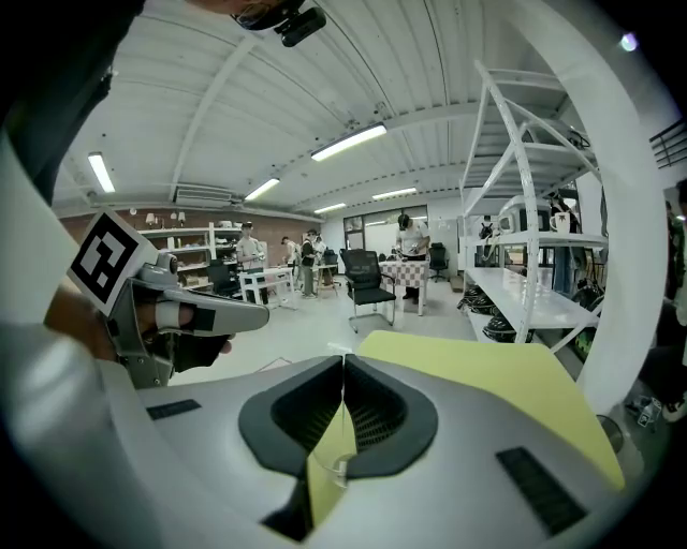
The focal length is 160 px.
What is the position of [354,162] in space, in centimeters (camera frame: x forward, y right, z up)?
(300.3, 21.2, 235.9)

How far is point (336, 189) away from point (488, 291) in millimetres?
4483

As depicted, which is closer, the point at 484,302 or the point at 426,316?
the point at 484,302

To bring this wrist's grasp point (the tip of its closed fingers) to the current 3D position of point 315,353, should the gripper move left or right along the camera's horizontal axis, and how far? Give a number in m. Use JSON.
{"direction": "left", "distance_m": 0.292}

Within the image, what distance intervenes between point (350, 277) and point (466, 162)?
143.69 inches

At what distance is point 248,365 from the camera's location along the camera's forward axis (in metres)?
1.34

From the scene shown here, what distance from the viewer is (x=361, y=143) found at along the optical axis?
7.652ft

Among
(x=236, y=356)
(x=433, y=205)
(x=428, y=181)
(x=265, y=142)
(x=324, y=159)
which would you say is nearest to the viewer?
(x=236, y=356)

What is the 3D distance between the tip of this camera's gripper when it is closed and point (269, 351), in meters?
1.85

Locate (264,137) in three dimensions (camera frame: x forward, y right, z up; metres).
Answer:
(1.888, -1.216, 2.090)

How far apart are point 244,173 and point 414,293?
418.1 centimetres

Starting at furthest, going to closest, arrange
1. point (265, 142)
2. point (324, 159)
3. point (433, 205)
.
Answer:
1. point (433, 205)
2. point (324, 159)
3. point (265, 142)

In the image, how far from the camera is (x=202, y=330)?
104 mm

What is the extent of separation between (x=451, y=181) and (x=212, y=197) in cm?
605.5

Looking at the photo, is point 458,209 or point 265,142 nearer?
point 265,142

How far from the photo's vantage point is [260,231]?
4603mm

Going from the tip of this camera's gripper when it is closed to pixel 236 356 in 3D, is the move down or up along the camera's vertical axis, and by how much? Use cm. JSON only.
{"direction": "down", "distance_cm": 83.1}

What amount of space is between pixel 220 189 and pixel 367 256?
3.70 meters

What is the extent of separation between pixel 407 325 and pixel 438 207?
4.08 m

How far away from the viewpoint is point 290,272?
2.69 meters

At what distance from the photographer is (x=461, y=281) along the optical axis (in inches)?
138.21

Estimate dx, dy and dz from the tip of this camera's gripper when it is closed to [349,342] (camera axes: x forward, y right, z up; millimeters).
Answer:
(1590, 59, -687)

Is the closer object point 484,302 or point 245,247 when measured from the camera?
point 484,302

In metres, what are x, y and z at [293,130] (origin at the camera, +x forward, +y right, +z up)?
(1.862, -0.749, 2.128)

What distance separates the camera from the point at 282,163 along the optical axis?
2711 mm

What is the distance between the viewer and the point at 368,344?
20.30 inches

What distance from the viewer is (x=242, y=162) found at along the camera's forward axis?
2369 mm
